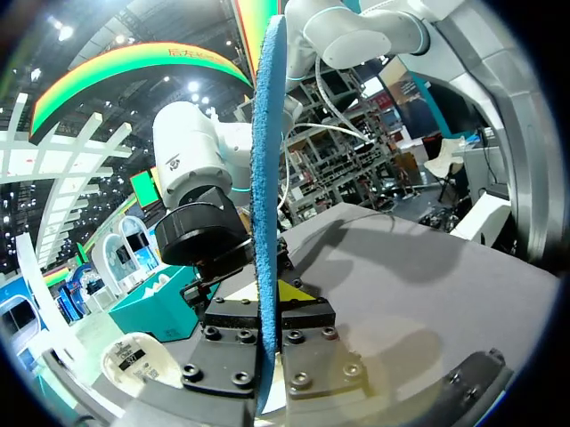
Q1. Could you estimate how far pixel column 435, row 271 is from the camera?
A1. roughly 21 cm

Q2. Okay, pixel column 160, row 336 versus pixel column 336, row 97: which one's closer to the camera?
A2. pixel column 160, row 336

Q3. Can you tell how far pixel column 317, row 302 is from the camera?
A3. roughly 8 cm

Q4. So how far away from us is pixel column 362, row 87 in this picture?
A4. roughly 195 cm

